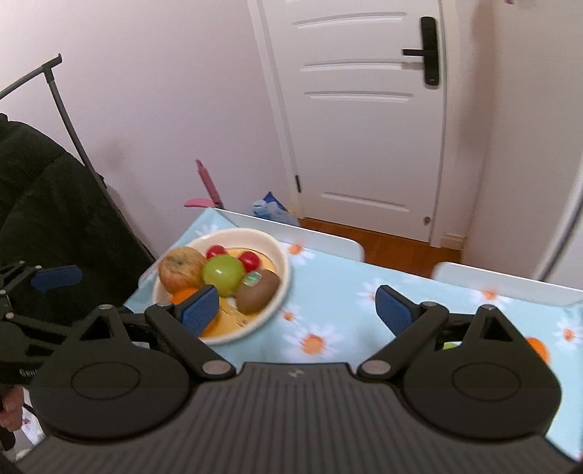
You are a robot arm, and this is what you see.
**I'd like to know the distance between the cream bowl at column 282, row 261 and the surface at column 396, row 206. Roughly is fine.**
1097 millimetres

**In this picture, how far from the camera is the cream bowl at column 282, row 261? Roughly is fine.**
361 millimetres

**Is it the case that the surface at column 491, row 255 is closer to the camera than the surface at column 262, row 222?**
no

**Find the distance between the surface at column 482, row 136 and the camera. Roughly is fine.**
860 millimetres

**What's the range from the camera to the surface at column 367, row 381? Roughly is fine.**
54 millimetres

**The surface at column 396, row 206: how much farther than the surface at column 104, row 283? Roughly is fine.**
787 millimetres

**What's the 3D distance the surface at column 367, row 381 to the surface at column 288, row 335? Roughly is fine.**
272 millimetres

